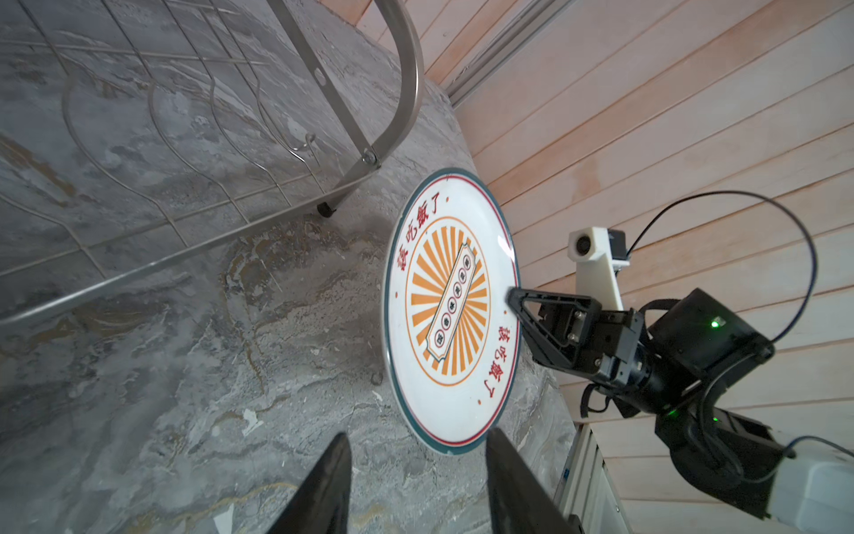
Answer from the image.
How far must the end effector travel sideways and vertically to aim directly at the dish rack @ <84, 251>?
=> Slide 17.1 cm to the left and 2.9 cm up.
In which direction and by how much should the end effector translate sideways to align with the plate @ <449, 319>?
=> It comes to 2.1 cm to the right.
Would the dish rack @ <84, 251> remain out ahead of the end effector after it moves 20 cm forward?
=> No.
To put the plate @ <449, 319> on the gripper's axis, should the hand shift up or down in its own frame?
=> In the tool frame, the vertical direction toward the plate @ <449, 319> is down.
